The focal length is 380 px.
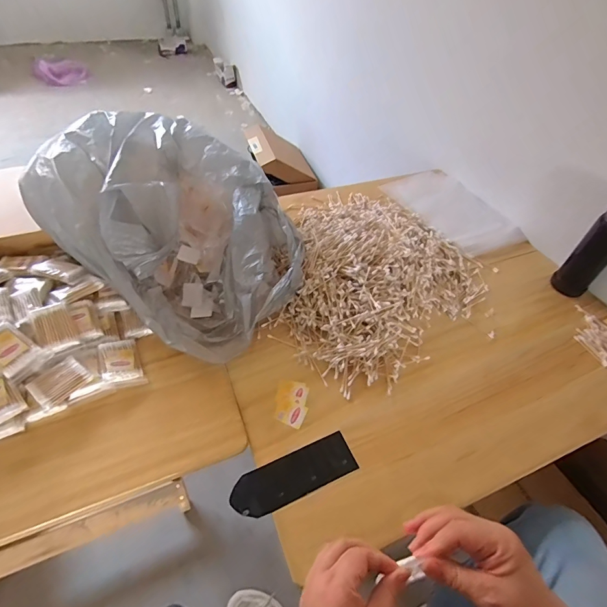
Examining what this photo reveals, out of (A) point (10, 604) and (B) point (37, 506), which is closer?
(B) point (37, 506)

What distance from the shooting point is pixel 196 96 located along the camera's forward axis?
2.306 m

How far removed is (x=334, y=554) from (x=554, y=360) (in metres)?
0.556

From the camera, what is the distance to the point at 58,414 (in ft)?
1.824

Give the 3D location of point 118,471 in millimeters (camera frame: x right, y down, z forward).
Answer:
(-260, 236, 535)

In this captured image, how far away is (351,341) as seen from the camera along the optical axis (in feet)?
2.154

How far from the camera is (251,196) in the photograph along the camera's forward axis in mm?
729

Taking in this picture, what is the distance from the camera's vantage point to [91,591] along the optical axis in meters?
0.810

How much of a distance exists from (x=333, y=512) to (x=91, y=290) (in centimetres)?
53.1

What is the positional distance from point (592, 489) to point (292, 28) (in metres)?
1.985

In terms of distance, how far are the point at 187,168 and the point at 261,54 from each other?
5.286ft

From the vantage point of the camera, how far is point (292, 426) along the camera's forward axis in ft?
1.900

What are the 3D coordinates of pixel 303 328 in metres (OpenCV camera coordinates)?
(-0.001, 0.045, 0.687)

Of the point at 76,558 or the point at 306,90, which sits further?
the point at 306,90

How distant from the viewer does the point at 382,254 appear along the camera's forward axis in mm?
736

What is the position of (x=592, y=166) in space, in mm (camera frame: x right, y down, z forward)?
(522, -247, 687)

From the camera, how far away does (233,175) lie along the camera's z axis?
0.749 m

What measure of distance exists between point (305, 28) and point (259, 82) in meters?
0.536

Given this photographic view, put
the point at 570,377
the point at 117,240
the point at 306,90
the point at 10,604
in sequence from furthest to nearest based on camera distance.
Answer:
the point at 306,90, the point at 10,604, the point at 570,377, the point at 117,240

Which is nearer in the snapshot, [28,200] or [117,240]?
[117,240]

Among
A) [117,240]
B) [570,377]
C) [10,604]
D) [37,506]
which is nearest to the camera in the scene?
[37,506]

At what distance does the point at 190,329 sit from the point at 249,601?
0.595 m

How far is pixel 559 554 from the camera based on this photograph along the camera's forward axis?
504 millimetres
